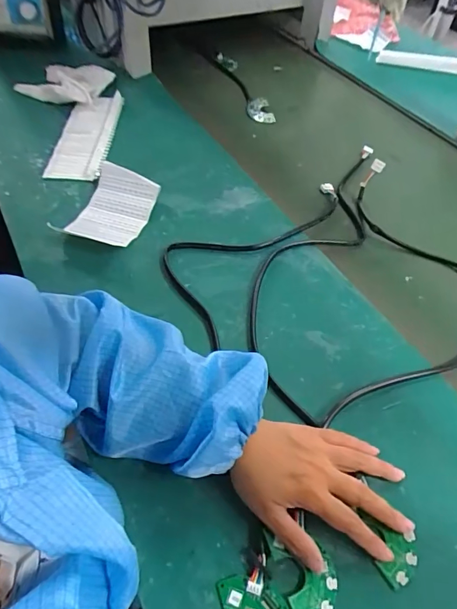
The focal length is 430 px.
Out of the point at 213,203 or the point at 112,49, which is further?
the point at 112,49

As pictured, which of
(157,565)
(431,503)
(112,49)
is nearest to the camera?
(157,565)

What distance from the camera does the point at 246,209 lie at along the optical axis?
595 millimetres

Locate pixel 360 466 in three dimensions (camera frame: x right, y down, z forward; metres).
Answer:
(0.111, 0.137, 0.363)

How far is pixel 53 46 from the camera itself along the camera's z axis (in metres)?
0.89

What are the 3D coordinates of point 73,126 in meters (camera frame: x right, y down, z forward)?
(-0.257, -0.294, 0.709)

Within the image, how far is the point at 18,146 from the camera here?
68.4 cm

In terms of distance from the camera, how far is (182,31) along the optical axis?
0.91m

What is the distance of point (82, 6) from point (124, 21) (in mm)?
160

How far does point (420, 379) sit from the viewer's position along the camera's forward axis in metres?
0.44

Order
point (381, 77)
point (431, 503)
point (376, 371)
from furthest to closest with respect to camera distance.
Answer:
point (381, 77), point (376, 371), point (431, 503)

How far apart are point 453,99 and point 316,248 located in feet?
2.17

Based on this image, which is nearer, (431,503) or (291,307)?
(431,503)

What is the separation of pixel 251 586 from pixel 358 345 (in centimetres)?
25.4

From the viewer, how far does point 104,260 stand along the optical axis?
52.3 centimetres

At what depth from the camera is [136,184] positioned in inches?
23.20

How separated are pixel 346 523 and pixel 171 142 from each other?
2.071 feet

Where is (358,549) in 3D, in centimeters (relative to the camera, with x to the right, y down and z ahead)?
(10.4, 19.5, 34.2)

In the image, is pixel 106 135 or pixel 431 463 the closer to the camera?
pixel 431 463

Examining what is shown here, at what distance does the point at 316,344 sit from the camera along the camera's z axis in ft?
1.54

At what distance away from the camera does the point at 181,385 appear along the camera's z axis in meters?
0.35

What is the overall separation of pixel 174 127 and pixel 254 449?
1.903ft

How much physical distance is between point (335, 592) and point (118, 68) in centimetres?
91.0
